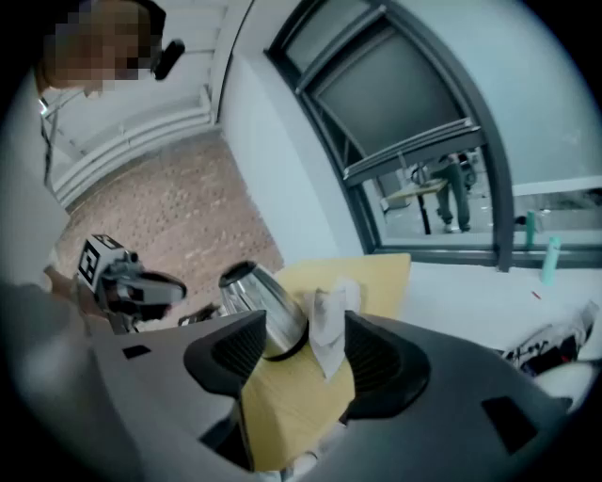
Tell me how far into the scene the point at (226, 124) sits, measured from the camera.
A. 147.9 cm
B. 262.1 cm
A. 147.9 cm

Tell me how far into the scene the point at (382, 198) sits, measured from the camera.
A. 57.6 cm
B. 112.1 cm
B. 112.1 cm

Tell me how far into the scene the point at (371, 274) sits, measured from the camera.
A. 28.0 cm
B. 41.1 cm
B. 41.1 cm

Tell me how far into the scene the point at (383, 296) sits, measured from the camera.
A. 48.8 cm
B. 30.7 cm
B. 30.7 cm

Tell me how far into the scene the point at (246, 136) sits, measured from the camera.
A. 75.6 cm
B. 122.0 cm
B. 122.0 cm

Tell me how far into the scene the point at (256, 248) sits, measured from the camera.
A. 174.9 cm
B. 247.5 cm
A. 174.9 cm

